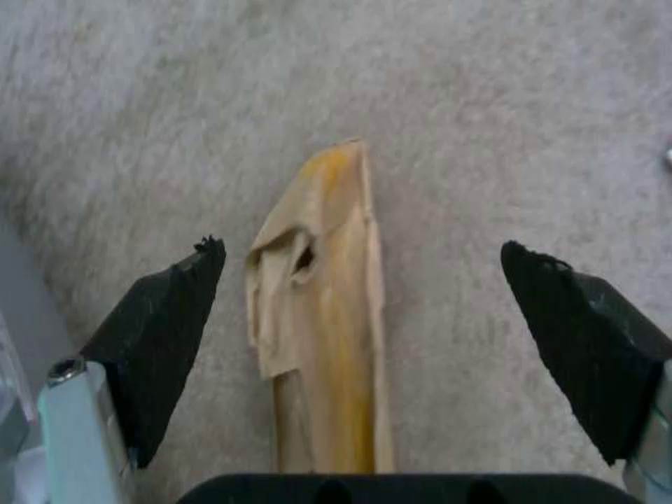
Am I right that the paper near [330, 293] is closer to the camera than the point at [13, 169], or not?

yes

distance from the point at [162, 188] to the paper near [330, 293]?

about 126 mm

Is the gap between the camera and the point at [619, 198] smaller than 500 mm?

yes

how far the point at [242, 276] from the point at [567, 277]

about 162 mm

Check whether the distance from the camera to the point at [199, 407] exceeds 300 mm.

no

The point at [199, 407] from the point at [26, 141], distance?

about 171 mm

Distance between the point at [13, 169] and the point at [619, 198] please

about 383 mm

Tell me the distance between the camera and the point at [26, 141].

about 216 mm

